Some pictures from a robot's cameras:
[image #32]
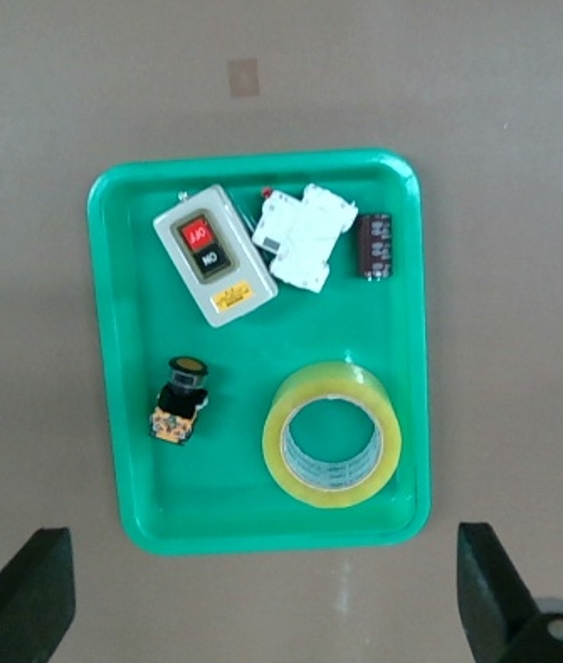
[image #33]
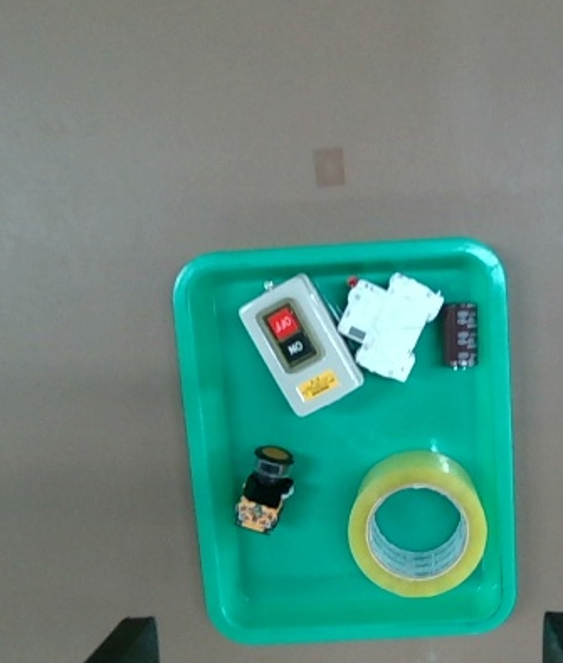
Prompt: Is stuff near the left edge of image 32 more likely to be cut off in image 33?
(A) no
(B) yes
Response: A

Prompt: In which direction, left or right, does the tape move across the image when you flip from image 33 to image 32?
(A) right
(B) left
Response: B

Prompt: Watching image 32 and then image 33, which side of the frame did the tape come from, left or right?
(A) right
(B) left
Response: B

